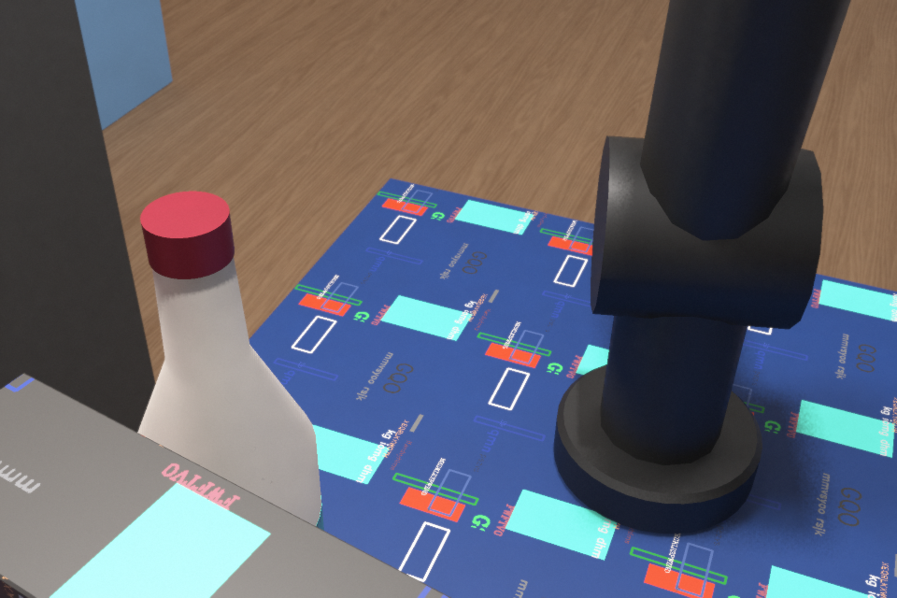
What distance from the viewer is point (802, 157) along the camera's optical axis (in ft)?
1.75

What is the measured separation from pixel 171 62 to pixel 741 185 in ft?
7.71

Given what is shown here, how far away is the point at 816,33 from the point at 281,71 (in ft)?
7.45

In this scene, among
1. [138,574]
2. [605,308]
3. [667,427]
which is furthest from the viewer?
[667,427]

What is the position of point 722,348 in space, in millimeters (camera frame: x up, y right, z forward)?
(-28, 154, 573)

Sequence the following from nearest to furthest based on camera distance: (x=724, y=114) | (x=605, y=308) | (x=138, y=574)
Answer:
(x=138, y=574) < (x=724, y=114) < (x=605, y=308)

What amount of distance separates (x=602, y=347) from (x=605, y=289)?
0.24m

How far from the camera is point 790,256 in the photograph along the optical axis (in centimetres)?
51.5

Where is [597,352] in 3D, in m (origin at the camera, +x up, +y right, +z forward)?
(-0.040, 0.111, 0.761)

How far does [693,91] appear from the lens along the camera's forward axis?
0.46m

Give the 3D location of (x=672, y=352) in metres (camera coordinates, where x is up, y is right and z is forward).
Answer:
(-0.030, 0.126, 0.572)

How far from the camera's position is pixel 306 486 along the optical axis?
1.354 ft

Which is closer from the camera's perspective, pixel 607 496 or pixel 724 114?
pixel 724 114

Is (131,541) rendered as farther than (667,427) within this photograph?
No

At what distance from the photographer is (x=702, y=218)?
0.51 m

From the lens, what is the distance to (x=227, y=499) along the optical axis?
10.70 inches

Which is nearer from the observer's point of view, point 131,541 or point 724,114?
point 131,541

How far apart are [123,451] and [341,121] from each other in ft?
7.02

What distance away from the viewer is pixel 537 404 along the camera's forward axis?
0.72 m

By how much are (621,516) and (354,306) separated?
0.930 ft

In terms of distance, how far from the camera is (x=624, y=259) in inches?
20.64

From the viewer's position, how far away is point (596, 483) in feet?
2.04

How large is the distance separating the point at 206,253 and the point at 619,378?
1.075 ft
